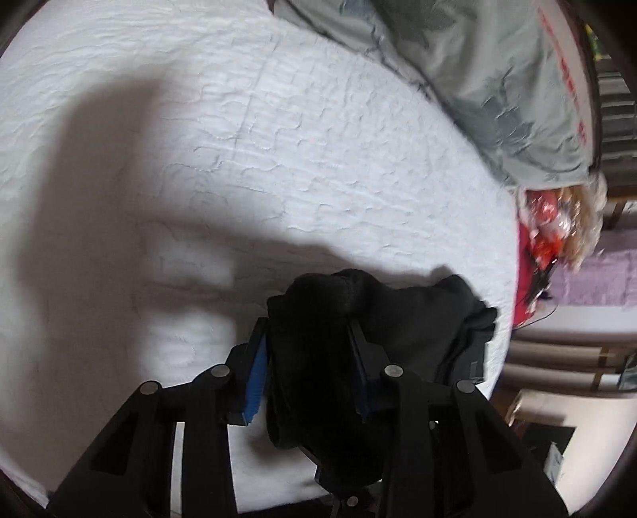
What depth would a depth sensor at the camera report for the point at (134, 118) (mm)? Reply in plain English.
The point at (134, 118) sits about 91mm away.
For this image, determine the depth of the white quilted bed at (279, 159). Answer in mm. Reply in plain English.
It's roughly 137mm from the lens.
